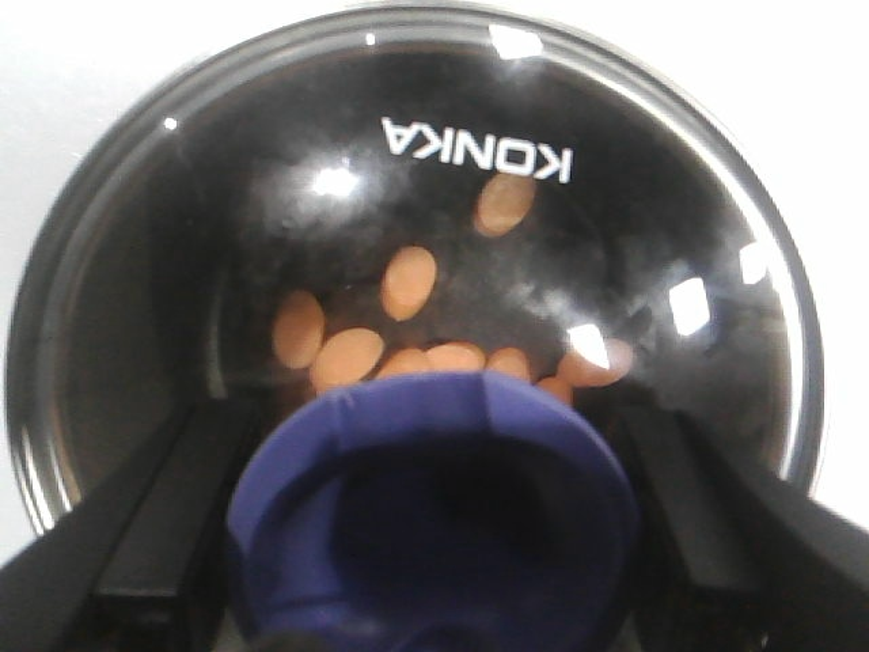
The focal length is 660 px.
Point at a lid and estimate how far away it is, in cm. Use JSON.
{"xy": [372, 184], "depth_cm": 16.9}
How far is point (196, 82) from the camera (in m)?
0.138
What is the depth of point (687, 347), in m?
0.163
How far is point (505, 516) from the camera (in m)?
0.080
